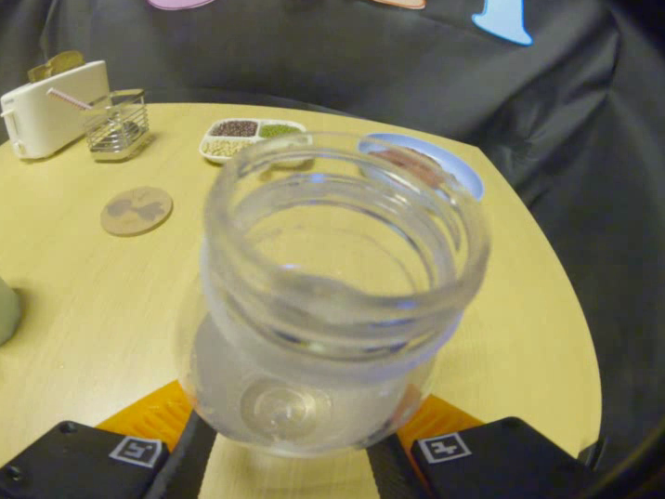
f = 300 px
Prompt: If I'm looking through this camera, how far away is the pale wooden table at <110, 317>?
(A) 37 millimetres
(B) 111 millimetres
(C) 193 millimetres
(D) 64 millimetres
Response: (C)

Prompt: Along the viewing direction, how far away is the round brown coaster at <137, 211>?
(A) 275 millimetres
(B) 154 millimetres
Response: (A)

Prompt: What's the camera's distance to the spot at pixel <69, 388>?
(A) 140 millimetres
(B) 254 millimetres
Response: (A)

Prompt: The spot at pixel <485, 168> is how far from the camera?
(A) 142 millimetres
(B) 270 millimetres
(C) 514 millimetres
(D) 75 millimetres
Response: (C)

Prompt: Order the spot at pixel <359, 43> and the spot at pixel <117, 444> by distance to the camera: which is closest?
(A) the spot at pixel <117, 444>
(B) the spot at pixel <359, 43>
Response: (A)

